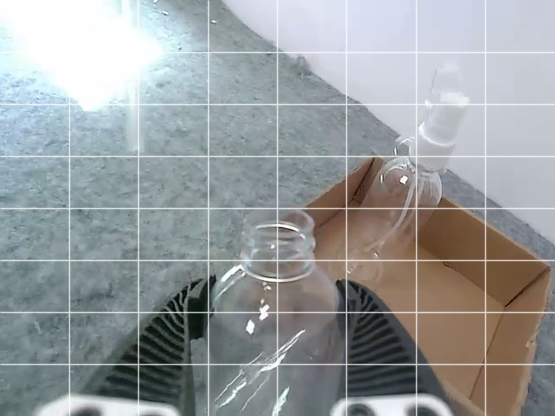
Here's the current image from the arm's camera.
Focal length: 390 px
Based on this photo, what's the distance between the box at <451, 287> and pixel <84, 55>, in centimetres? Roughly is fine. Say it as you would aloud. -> forty-three centimetres
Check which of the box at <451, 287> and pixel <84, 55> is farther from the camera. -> pixel <84, 55>
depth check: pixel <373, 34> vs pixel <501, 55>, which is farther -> pixel <373, 34>
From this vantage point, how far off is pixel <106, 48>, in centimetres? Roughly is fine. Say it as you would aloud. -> forty-five centimetres
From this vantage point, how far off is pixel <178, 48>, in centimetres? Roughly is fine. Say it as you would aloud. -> forty-nine centimetres
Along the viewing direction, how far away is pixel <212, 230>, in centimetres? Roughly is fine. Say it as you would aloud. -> twenty-nine centimetres
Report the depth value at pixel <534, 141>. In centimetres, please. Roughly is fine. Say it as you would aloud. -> thirty-nine centimetres
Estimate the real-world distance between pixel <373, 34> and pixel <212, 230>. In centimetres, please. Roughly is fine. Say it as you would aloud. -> thirty-three centimetres
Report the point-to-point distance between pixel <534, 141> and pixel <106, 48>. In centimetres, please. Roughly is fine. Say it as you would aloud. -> forty-seven centimetres
